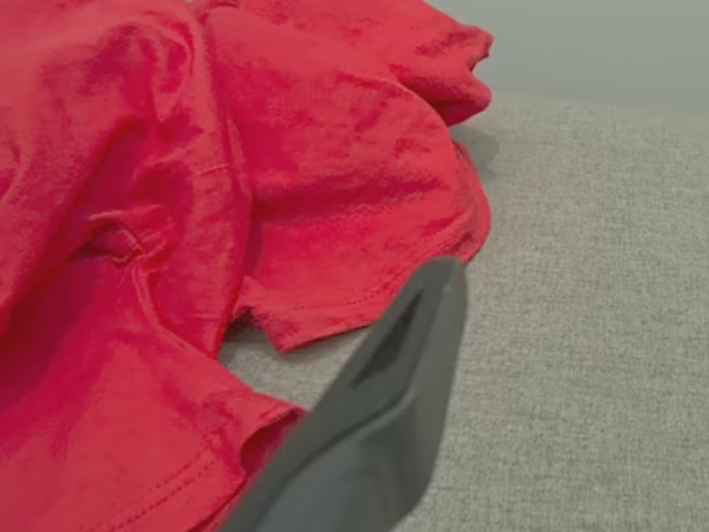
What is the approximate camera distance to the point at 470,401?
0.248 metres

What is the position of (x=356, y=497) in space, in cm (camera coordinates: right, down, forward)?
(0.0, 2.1, 7.6)

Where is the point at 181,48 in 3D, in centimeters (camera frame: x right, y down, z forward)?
(-6.2, -8.2, 32.2)

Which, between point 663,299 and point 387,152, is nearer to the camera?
point 663,299

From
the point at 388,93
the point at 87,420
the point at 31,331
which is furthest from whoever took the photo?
the point at 388,93

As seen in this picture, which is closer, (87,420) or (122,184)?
(87,420)

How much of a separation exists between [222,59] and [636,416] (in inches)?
8.67

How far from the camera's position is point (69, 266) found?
0.294m

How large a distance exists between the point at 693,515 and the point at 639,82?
59.2cm

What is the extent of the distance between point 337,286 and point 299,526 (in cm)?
22.0

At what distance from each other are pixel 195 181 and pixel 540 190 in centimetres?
14.5

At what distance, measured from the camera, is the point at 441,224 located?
29.9 centimetres

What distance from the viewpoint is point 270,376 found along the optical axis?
0.887 feet

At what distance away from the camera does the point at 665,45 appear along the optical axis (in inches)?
26.89

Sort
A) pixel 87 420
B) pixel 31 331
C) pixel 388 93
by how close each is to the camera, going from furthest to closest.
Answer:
pixel 388 93
pixel 31 331
pixel 87 420

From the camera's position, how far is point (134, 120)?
0.305 m

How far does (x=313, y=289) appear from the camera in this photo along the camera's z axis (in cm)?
28.9

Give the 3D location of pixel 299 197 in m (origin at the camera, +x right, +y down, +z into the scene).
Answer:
(-0.019, -0.026, 0.308)

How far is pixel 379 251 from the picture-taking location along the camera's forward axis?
297mm

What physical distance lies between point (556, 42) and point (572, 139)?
367 mm

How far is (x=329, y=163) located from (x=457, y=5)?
48.0 cm

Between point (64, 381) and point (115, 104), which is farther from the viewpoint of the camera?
point (115, 104)

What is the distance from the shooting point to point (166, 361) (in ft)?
0.865
